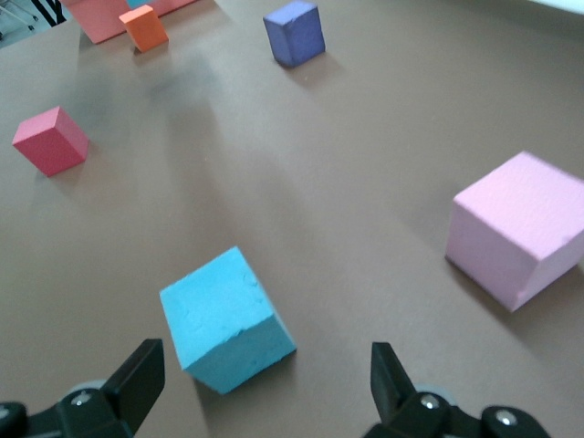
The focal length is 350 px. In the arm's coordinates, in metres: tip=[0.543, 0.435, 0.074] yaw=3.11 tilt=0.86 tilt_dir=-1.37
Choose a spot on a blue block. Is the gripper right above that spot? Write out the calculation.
Blue block: at (228, 330)
Going straight down, the gripper lands at: (312, 396)
Gap right in the picture ~ -0.036 m
Gap up in the picture ~ 0.025 m
Picture right, in the arm's axes = (cos(yaw), sin(yaw)) = (cos(3.11), sin(3.11)) = (-1.000, 0.032)
Picture up, in the arm's axes = (-sin(yaw), cos(yaw)) = (-0.032, -1.000)
Move = gap right * picture right + gap up * picture up = -0.036 * (-1.000, 0.032) + 0.025 * (-0.032, -1.000) = (0.035, -0.026) m
New position = tip + move = (0.543, 0.435) + (0.035, -0.026) = (0.578, 0.409) m
Length of the move = sqrt(0.035**2 + (-0.026)**2) = 0.044 m
Lined up (within 0.02 m)? 0.044 >= 0.02, so no
